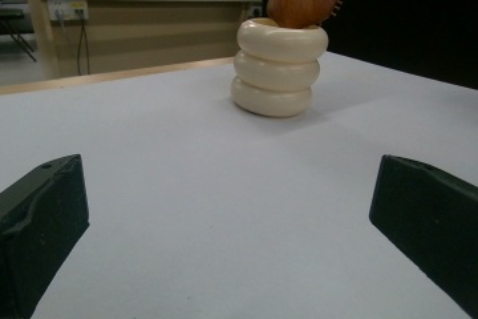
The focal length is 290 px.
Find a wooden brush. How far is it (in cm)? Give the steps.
Position in the image: (296, 13)
Edges: (268, 14), (335, 14)
Size in the image = 335 - 268 = 67 px
True size ~ 7.6 cm
Distance = focal length * true size / size in the image = 290 * 7.6 / 67 = 32.9 cm
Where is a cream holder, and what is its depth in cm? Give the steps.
Position in the image: (276, 64)
Edges: (271, 116), (284, 28)
Size in the image = sqrt((284 - 271)**2 + (116 - 28)**2) = 89 px
True size ~ 9.6 cm
Distance = focal length * true size / size in the image = 290 * 9.6 / 89 = 31.3 cm
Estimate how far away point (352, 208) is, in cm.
22.4
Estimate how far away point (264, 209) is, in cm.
21.8
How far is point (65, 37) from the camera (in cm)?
139.3
